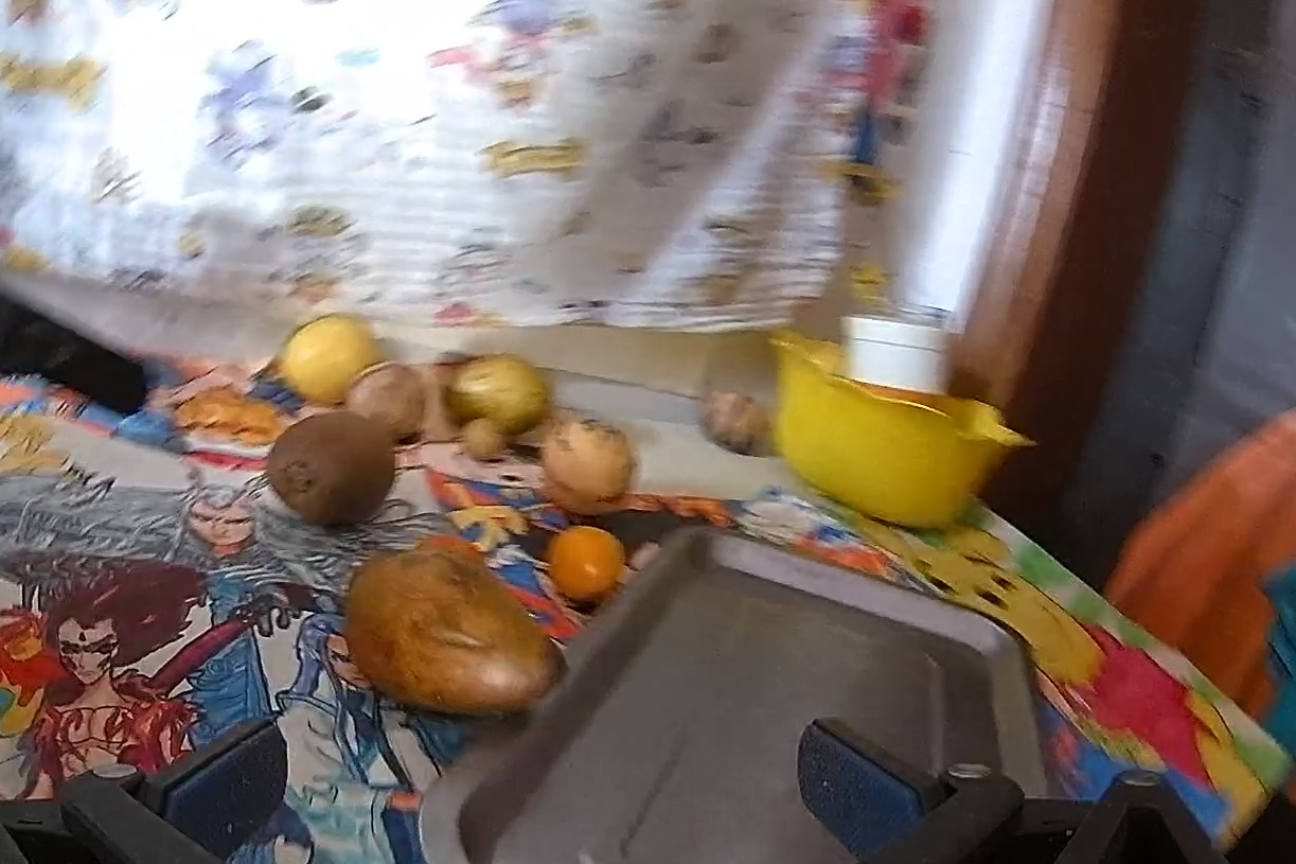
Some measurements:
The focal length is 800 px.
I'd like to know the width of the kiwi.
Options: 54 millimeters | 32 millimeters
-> 54 millimeters
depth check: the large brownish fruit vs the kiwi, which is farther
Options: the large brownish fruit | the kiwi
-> the kiwi
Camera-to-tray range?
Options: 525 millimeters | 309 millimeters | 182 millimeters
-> 309 millimeters
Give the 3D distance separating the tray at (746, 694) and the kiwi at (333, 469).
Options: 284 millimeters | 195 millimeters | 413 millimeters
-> 195 millimeters
